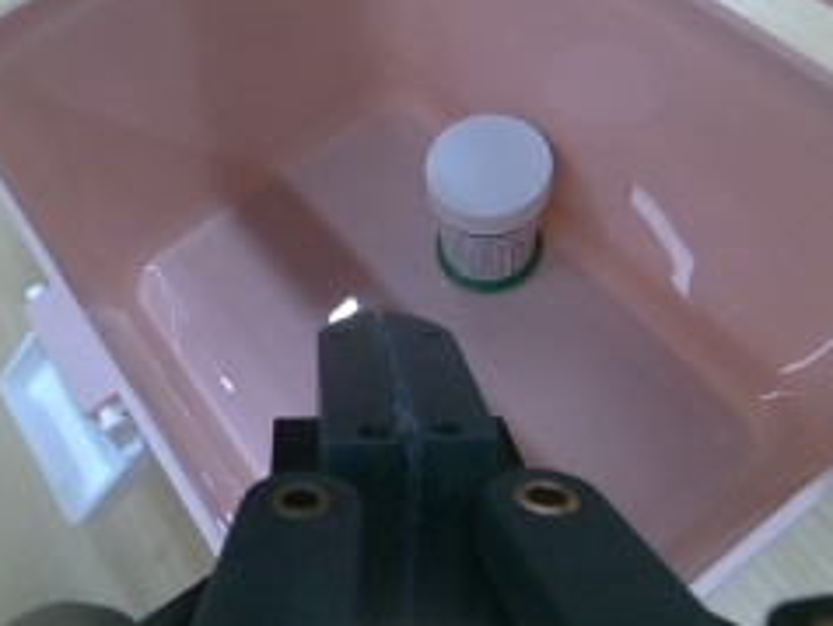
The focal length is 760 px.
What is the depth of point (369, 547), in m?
0.080
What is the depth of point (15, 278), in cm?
33.0
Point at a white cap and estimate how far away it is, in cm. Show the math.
Pixel: (488, 152)
Endpoints: (428, 174), (551, 174)
Size in pixels = 551 - 428 = 123 px
Real size: about 3.8 cm
Distance from the camera = focal length * real size / size in pixels = 760 * 3.8 / 123 = 23.5 cm
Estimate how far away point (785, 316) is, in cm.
21.9
